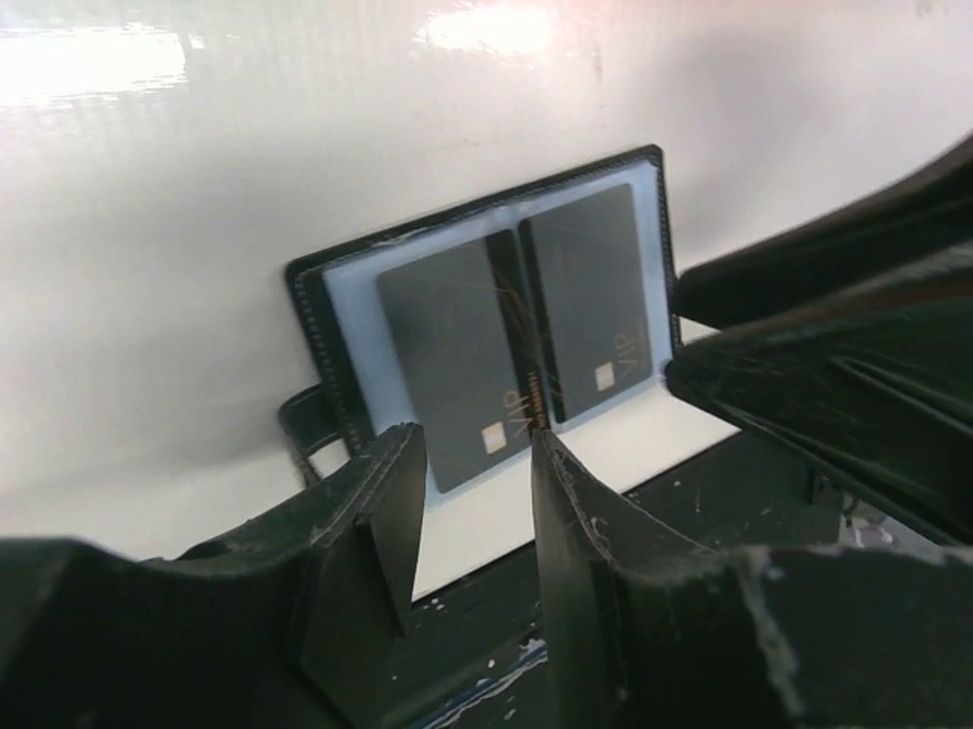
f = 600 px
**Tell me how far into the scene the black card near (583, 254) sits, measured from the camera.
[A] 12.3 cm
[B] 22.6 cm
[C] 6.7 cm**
[B]

